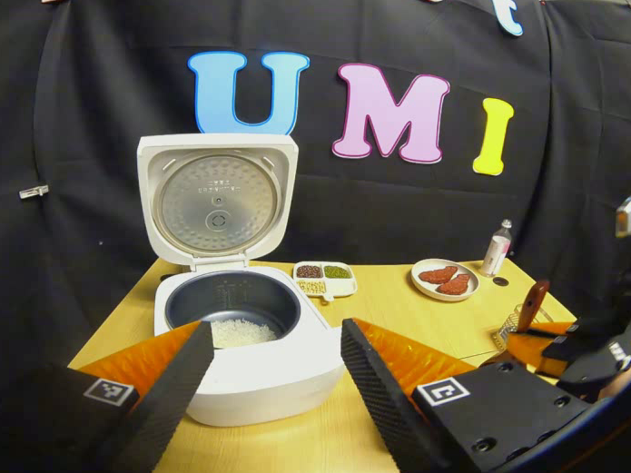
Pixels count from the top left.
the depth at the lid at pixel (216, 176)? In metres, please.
0.429
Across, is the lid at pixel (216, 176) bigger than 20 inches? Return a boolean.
False
